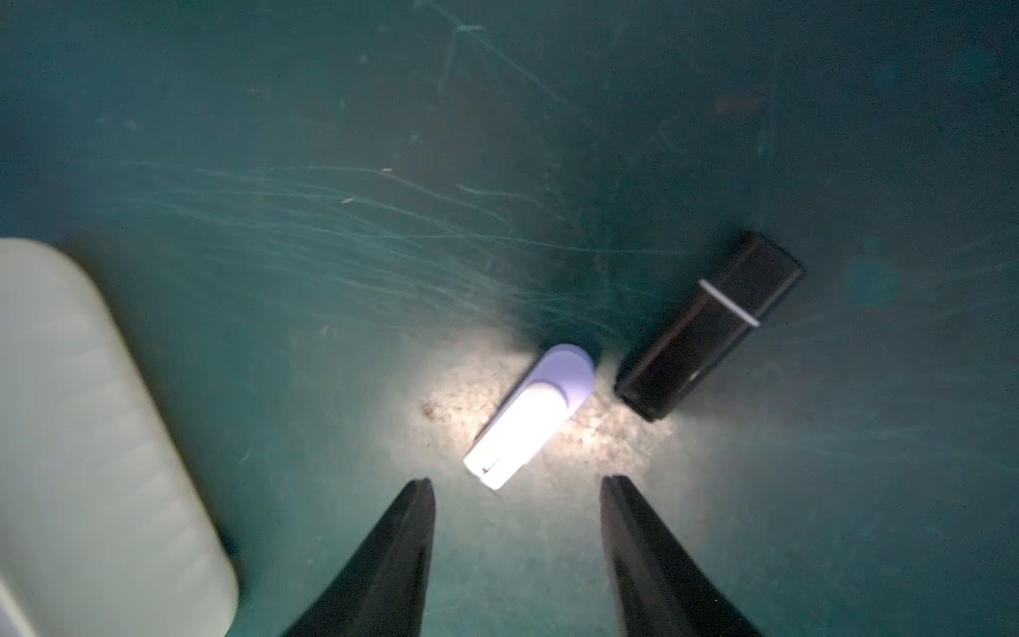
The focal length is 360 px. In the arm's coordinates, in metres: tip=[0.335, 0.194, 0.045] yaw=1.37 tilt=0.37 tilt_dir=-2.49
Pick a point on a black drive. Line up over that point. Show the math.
Black drive: pixel (711, 326)
Where the gripper would land: (534, 442)
Gap right in the image ≈ 0.049 m
Gap up in the image ≈ 0.043 m
Image right, in the arm's axes = (cos(yaw), sin(yaw)) = (cos(1.37), sin(1.37)) = (0.199, 0.980)
Image up, in the arm's axes = (-sin(yaw), cos(yaw)) = (-0.980, 0.199)
Move = gap right × image right + gap up × image up = 0.049 × (0.199, 0.980) + 0.043 × (-0.980, 0.199) = (-0.032, 0.057) m
New position = tip + move = (0.335, 0.194) + (-0.032, 0.057) = (0.303, 0.251) m
Length of the move = √((-0.032)² + 0.057²) = 0.065 m
Already lined up (within 0.02 m)? 0.065 ≥ 0.02, so no
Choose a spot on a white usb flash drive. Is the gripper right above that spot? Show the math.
White usb flash drive: pixel (528, 417)
Where the gripper would land: (534, 442)
Gap right in the image ≈ -0.002 m
Gap up in the image ≈ 0.009 m
Image right, in the arm's axes = (cos(yaw), sin(yaw)) = (cos(1.37), sin(1.37)) = (0.199, 0.980)
Image up, in the arm's axes = (-sin(yaw), cos(yaw)) = (-0.980, 0.199)
Move = gap right × image right + gap up × image up = -0.002 × (0.199, 0.980) + 0.009 × (-0.980, 0.199) = (-0.009, 0.000) m
New position = tip + move = (0.335, 0.194) + (-0.009, 0.000) = (0.326, 0.194) m
Length of the move = √((-0.009)² + 0.000²) = 0.009 m
Lined up (within 0.02 m)? 0.009 < 0.02, so yes
